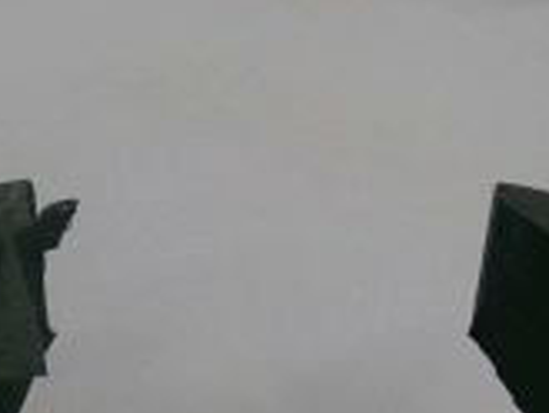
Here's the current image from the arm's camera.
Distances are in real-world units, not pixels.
| direct distance the point at column 527, row 224–the point at column 131, row 28 | 0.192 metres |
| farther of the point at column 287, row 348 and the point at column 384, row 68 | The point at column 384, row 68 |
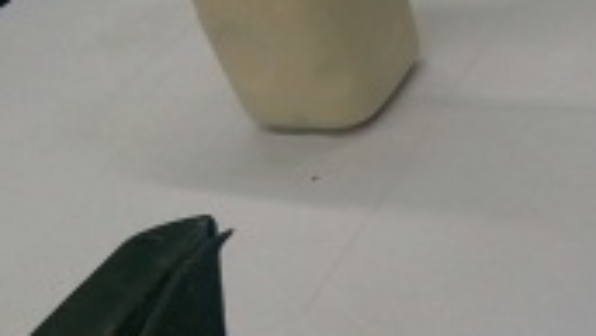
| direct distance the point at column 60, row 174–the point at column 472, row 77 | 0.236 metres |
| farther of the point at column 140, row 178 and the point at column 535, row 289 | The point at column 140, row 178 |
